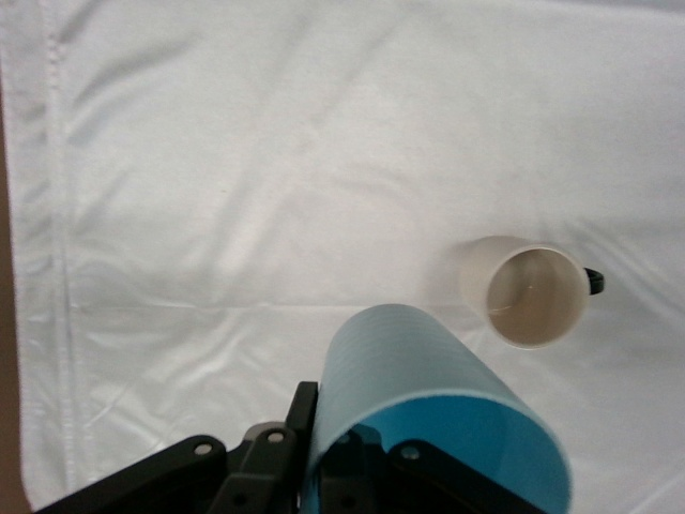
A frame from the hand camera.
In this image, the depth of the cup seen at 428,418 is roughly 18.0 centimetres.
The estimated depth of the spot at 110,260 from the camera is 42.0 centimetres.
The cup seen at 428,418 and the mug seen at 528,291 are 28.7 centimetres apart.
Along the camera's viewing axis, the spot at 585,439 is 47.4 centimetres out.
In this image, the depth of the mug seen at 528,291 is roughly 42.2 centimetres.
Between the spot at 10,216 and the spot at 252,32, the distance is 30.1 centimetres.
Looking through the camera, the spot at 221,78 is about 39.1 centimetres away.
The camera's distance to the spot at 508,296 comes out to 42.8 centimetres.
